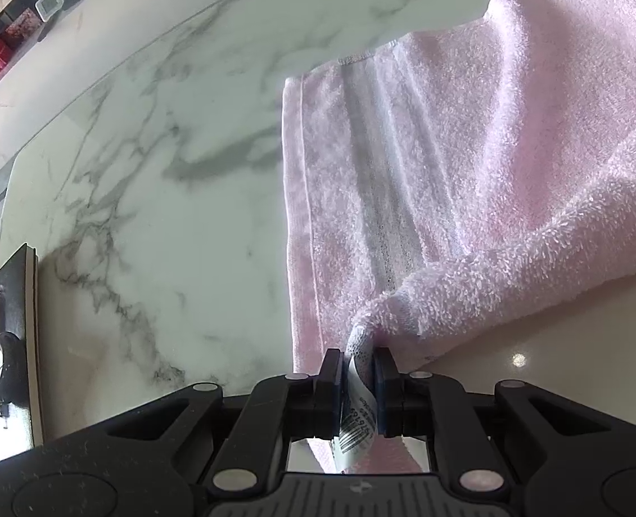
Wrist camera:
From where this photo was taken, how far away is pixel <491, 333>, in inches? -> It's roughly 7 inches from the lens.
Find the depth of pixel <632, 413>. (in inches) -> Its depth is about 6 inches.
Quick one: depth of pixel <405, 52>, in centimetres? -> Approximately 26 centimetres.
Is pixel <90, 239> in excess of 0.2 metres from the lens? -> yes
